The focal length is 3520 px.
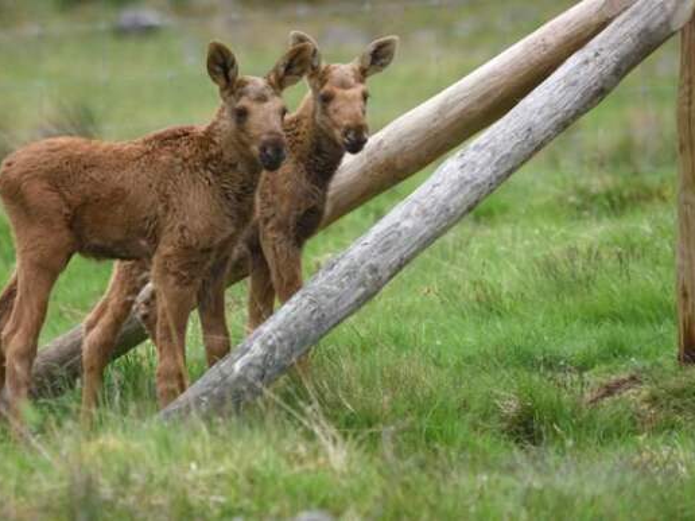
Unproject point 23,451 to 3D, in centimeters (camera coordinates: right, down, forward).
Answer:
(-138, 81, 1497)

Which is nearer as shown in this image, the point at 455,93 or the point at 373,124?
the point at 455,93

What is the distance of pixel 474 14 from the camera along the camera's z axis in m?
56.5

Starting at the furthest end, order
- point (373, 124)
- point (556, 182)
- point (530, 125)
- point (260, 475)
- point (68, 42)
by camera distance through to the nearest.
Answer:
point (68, 42) > point (373, 124) > point (556, 182) > point (530, 125) > point (260, 475)

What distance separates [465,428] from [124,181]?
2239mm

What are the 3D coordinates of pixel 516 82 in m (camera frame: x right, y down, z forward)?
(0.88, -0.92, 18.23)

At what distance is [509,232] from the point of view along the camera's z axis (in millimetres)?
25531

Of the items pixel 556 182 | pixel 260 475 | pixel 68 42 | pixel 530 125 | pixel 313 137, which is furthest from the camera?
pixel 68 42

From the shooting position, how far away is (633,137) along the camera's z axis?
31.3 m

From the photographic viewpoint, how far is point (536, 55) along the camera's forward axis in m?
18.2

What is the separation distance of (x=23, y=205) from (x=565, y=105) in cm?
266

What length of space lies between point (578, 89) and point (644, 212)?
886 centimetres

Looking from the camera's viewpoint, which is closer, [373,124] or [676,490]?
[676,490]

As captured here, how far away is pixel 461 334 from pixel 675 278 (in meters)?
1.78

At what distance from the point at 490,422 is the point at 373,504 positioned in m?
3.58

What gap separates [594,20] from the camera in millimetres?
18125

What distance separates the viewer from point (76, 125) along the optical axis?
29.6 metres

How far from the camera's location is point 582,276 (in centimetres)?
2183

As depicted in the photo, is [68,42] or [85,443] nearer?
[85,443]

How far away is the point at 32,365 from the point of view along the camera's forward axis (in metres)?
17.6

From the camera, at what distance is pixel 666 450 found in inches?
637

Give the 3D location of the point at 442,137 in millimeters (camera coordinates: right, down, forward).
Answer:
(496, -640, 18375)

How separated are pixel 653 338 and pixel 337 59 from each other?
27982 millimetres
